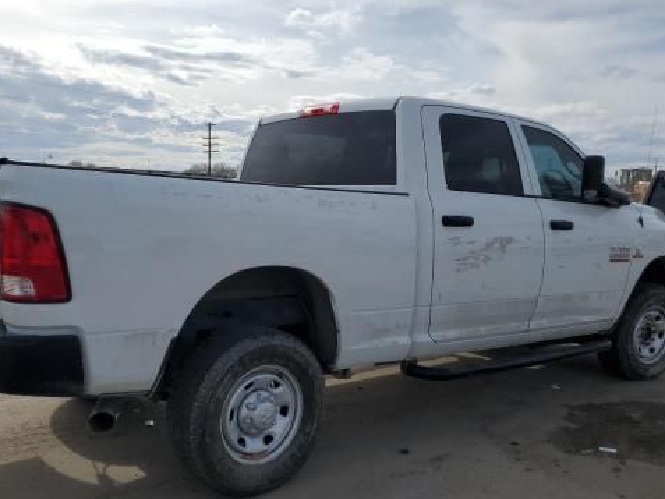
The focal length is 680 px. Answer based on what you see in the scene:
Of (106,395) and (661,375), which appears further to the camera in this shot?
(661,375)

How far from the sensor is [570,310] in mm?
5008

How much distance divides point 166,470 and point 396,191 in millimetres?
2012

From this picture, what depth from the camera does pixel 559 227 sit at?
15.5 ft

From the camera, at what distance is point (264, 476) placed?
11.0 feet

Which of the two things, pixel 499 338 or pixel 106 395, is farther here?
pixel 499 338

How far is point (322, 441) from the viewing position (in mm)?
4186

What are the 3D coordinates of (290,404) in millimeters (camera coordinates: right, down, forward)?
(-216, 804, 3493)

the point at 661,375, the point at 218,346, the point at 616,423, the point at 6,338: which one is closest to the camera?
the point at 6,338

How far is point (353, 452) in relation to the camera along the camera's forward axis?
4020 millimetres

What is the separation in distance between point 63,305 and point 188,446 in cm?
89

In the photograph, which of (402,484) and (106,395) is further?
(402,484)

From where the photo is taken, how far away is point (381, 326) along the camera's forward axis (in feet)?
12.4

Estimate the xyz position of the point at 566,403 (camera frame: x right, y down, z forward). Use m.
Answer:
(1.74, 1.15, 5.09)

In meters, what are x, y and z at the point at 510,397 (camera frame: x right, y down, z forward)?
(1.36, 1.13, 5.21)

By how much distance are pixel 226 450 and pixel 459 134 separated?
95.4 inches

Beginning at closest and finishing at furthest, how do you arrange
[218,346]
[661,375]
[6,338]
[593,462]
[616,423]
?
[6,338] < [218,346] < [593,462] < [616,423] < [661,375]

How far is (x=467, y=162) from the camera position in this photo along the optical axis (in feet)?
14.3

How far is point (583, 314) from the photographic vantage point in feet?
16.9

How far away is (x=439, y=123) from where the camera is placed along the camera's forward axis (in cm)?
425

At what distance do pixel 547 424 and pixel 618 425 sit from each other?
47cm

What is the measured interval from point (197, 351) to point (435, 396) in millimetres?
2508

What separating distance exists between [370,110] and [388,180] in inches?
20.7
